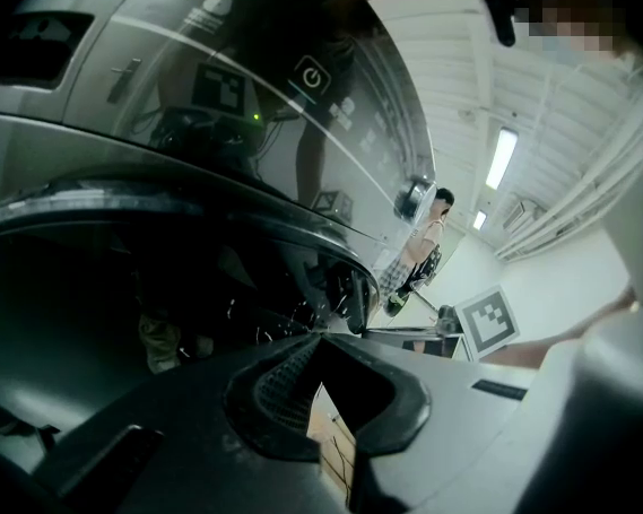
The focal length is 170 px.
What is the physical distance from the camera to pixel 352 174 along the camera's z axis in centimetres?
12.3

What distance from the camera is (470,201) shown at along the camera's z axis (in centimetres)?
290.1

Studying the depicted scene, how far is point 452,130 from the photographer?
5.648ft

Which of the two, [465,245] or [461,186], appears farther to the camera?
[465,245]

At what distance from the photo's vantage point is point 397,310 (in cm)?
168.9

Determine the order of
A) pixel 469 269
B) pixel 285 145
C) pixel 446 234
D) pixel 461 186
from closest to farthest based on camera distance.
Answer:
pixel 285 145
pixel 461 186
pixel 469 269
pixel 446 234

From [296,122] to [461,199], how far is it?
178.10 inches

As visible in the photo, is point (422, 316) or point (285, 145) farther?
point (422, 316)

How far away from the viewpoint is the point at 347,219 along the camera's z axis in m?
0.139

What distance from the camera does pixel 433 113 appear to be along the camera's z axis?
1681 millimetres

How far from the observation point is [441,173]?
2885mm

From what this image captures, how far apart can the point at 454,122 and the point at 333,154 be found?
286.2 cm

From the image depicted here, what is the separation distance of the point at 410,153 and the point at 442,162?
3628 mm

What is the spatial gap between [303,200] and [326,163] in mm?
28

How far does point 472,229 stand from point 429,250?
4.003 meters

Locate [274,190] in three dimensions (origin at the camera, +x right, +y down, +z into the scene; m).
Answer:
(-0.028, -0.040, 0.096)

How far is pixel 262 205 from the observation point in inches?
3.75

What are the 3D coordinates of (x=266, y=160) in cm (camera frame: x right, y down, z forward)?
(-3.1, -5.4, 8.5)

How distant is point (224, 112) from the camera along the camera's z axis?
61 millimetres

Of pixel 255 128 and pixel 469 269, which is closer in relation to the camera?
pixel 255 128

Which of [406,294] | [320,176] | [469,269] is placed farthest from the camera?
[469,269]

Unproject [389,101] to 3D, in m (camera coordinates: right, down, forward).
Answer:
(0.049, -0.110, 0.091)
